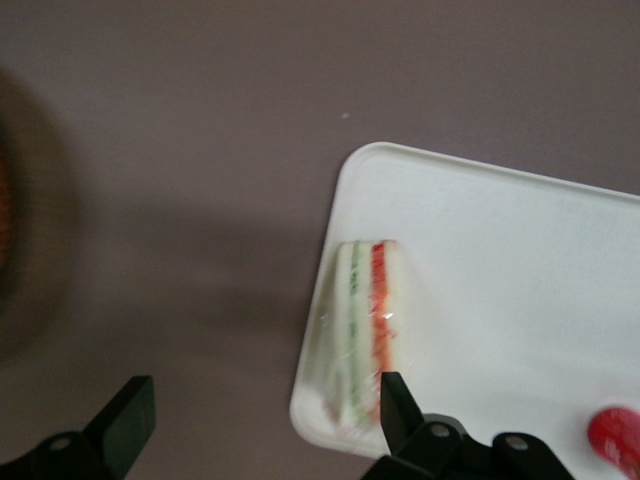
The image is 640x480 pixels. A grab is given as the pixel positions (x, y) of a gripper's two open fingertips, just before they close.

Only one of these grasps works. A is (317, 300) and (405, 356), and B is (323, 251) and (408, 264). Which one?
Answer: A

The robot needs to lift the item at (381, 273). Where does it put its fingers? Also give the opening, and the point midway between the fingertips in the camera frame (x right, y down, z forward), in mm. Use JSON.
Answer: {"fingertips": [[317, 321], [405, 334]], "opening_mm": 70, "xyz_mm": [30, 65, 304]}

